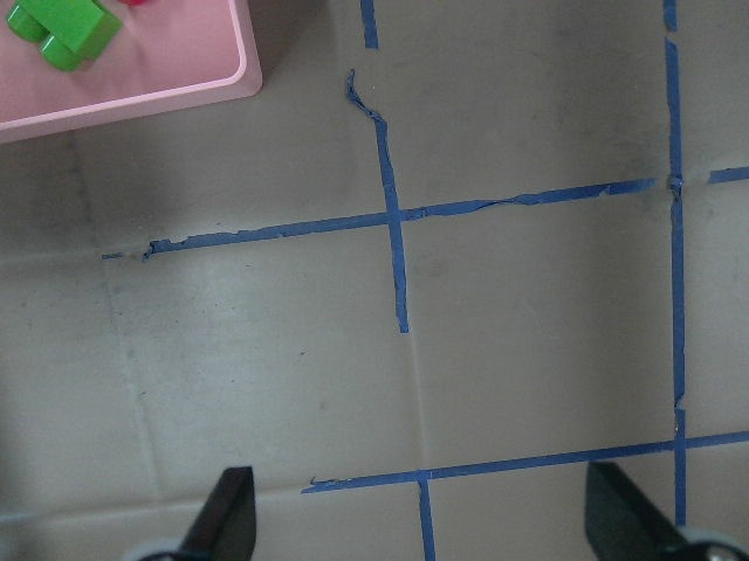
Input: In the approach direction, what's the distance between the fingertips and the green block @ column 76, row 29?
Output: about 10.1 inches
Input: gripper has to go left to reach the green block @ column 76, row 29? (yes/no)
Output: yes
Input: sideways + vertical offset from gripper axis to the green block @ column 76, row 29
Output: left: 9.2 inches, up: 8.6 inches
